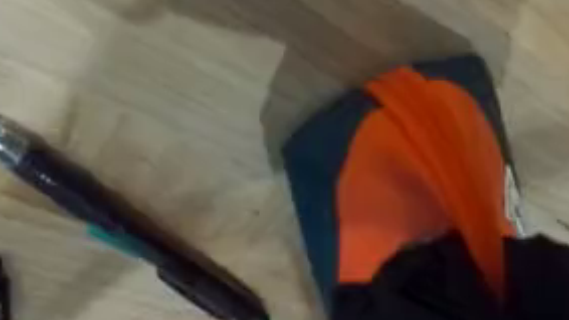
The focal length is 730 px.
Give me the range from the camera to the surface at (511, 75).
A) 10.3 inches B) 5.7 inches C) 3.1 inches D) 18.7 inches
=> A)
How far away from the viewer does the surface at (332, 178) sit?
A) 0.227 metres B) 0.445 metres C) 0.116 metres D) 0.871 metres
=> A)
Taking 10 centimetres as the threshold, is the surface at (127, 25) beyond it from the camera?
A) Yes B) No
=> A)
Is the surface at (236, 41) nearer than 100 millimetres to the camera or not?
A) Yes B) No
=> B)
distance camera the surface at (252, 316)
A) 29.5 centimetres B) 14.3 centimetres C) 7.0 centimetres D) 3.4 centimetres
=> A)
